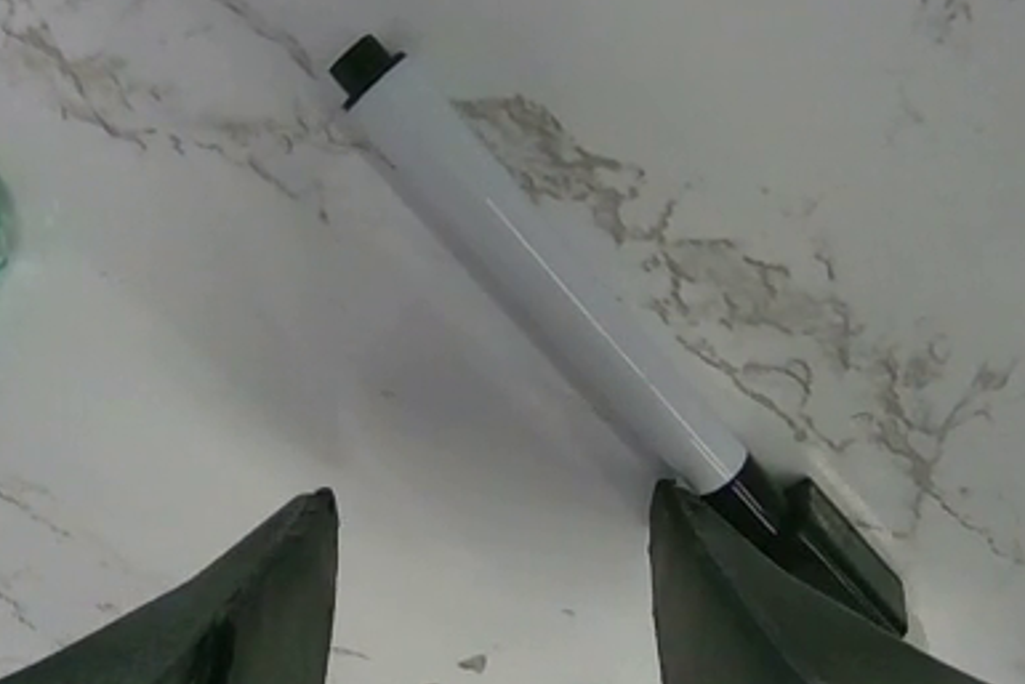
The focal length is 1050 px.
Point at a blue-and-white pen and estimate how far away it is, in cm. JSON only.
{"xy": [437, 163], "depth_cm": 13.3}
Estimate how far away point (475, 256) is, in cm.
13.8
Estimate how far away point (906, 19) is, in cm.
11.3
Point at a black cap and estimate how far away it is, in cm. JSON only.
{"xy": [366, 59], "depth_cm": 12.7}
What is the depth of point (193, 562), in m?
0.180
